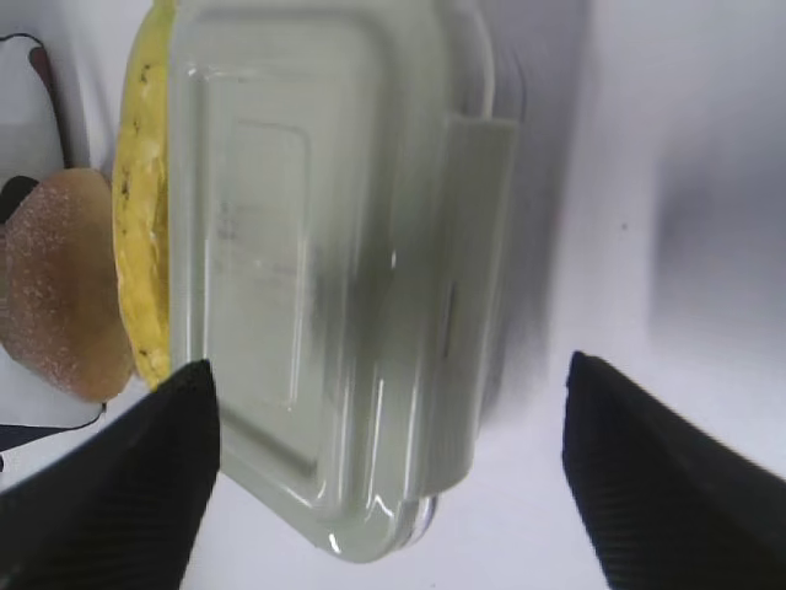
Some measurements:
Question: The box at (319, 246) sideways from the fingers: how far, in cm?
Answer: Left: 1.6 centimetres

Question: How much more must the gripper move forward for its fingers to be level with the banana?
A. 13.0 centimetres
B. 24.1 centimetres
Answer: A.

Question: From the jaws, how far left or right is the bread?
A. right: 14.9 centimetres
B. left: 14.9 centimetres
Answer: B.

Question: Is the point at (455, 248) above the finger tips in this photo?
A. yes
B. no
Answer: A.

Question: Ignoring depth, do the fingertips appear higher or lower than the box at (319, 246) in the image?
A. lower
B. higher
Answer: A.

